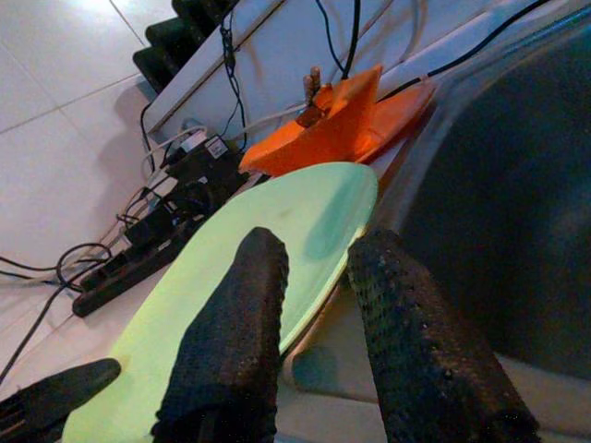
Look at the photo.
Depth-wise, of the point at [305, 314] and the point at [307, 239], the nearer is the point at [305, 314].
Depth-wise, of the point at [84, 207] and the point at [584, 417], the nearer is the point at [584, 417].
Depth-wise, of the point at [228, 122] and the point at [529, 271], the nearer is the point at [529, 271].
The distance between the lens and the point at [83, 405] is 234 millimeters.
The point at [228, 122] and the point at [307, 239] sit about 560 millimeters from each other.
